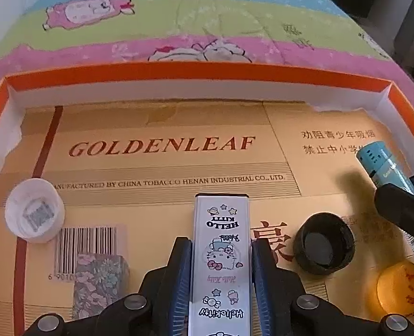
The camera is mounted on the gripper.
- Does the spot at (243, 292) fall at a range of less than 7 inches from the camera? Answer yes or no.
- yes
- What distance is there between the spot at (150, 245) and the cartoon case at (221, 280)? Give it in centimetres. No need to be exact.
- around 4 centimetres
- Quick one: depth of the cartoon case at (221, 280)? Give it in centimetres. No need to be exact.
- around 11 centimetres
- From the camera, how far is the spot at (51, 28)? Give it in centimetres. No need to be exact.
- around 27 centimetres
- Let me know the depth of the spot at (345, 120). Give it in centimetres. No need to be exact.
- around 21 centimetres
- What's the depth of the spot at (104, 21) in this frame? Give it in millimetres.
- around 281 millimetres
